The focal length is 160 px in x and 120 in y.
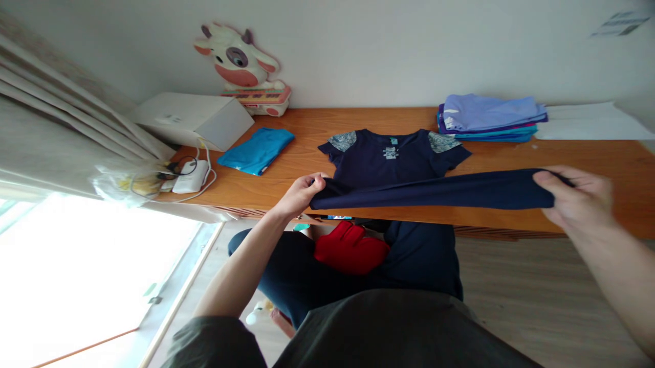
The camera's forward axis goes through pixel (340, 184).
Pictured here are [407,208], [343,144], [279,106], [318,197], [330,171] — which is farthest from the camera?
[279,106]

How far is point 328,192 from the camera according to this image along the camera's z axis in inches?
10.83

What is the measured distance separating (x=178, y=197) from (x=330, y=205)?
57.8cm

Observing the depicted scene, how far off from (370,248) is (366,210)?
279 mm

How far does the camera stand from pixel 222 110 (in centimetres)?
53.0

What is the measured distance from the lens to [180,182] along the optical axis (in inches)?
19.19

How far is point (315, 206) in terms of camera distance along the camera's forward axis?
28.5cm

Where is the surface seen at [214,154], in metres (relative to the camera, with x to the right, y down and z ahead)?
(-0.449, -0.142, 0.567)

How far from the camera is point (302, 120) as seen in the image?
65.8 centimetres

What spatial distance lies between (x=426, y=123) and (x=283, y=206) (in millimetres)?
626

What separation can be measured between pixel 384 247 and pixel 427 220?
0.869 feet

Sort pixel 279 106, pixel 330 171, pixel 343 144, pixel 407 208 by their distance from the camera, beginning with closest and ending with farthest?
pixel 407 208, pixel 330 171, pixel 343 144, pixel 279 106

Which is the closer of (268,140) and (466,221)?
(466,221)

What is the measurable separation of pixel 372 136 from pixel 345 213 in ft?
1.20

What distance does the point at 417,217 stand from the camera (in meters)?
0.40

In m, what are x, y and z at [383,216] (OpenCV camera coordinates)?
(0.110, 0.106, 0.405)

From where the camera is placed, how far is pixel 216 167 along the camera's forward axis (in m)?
0.56

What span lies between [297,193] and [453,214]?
377mm

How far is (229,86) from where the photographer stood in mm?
609

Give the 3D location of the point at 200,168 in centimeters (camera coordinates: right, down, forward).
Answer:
(-44.9, -6.9, 51.0)

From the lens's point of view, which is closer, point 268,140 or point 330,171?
point 330,171

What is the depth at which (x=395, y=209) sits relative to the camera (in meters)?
0.39
